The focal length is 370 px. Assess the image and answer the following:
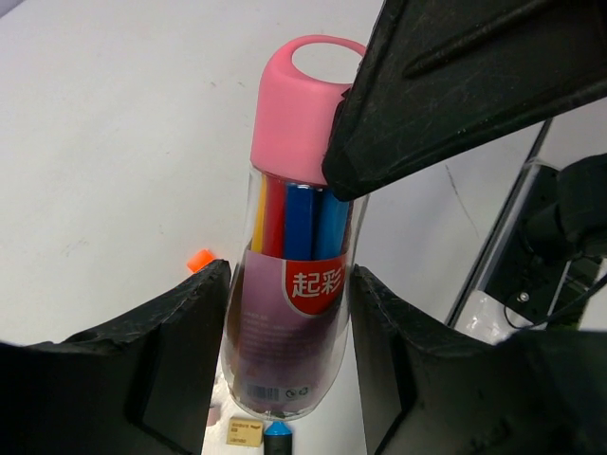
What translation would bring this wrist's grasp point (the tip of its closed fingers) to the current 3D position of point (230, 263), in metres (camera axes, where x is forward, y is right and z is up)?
(0.264, -0.075, -0.019)

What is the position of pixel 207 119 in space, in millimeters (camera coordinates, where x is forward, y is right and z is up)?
(472, -122, 141)

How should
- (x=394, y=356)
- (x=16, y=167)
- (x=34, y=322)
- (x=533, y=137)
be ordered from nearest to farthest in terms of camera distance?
(x=394, y=356) < (x=34, y=322) < (x=16, y=167) < (x=533, y=137)

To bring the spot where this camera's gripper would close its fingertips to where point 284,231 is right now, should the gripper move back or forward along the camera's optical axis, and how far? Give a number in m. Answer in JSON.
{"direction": "back", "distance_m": 0.032}

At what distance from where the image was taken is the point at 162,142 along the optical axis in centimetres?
45.5

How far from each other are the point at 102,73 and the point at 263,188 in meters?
0.482

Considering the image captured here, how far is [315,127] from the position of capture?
10.7 cm

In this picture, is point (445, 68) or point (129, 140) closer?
point (445, 68)

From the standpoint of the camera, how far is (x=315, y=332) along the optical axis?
0.425ft

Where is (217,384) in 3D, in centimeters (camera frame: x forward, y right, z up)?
(37.2, -8.6, -15.4)

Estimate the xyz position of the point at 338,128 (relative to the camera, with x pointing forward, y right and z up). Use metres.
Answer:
(0.100, 0.009, 0.028)

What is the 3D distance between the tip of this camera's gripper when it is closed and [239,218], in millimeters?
292

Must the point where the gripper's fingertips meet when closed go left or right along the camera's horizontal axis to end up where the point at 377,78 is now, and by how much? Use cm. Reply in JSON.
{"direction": "right", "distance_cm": 2.5}

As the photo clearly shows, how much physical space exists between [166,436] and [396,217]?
397 mm

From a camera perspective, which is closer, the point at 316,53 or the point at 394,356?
the point at 394,356

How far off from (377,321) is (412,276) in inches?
13.83

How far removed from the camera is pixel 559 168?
483mm

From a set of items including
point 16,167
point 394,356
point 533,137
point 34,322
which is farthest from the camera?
point 533,137

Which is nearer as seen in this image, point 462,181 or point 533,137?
point 462,181

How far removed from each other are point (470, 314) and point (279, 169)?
14.68 inches

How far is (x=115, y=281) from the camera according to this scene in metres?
0.396

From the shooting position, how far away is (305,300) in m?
0.123

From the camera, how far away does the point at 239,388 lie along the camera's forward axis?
137mm

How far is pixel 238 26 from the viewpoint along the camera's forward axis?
20.79 inches

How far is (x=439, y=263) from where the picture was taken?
43.5cm

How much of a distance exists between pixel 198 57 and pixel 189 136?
0.127 m

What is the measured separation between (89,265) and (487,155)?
1.650 ft
